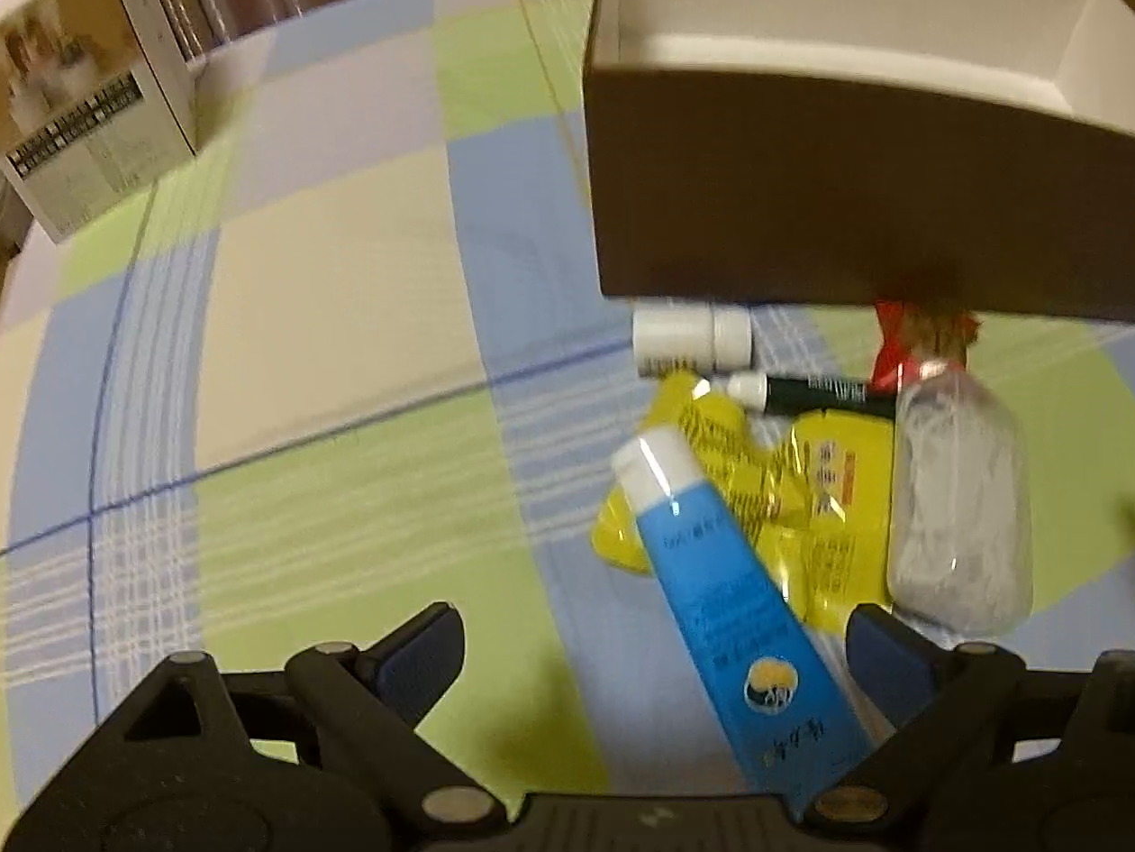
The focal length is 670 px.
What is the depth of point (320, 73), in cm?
39.7
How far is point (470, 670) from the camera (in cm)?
22.1
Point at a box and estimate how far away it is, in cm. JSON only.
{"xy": [830, 105], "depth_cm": 19.7}
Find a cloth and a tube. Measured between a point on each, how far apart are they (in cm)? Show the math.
Cloth: pixel (331, 386), depth ≈ 27.5 cm
Tube: pixel (795, 736), depth ≈ 20.0 cm
Gap in the image plane ≈ 22.5 cm
Depth gap = 27.5 - 20.0 = 7.5 cm
Total distance = sqrt(gap in the image plane^2 + depth gap^2) = sqrt(22.5^2 + 7.5^2) = 23.7 cm
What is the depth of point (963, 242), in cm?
25.3
